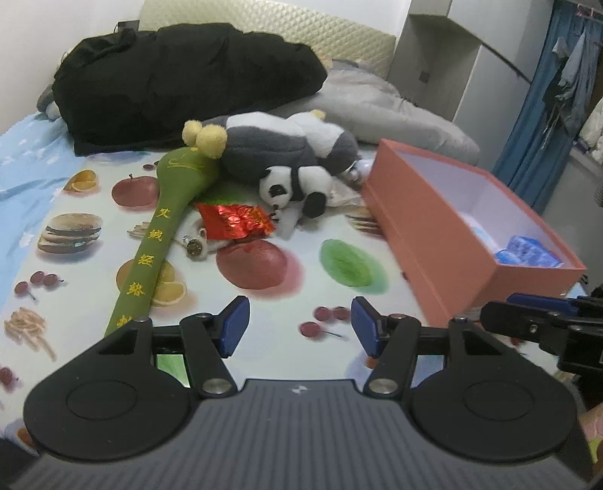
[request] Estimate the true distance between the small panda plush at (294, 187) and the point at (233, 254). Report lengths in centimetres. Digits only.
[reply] 13.3
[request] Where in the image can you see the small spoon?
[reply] Not visible.
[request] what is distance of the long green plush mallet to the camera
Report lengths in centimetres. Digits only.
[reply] 25.9
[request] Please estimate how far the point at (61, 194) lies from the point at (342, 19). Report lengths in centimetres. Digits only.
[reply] 197.2
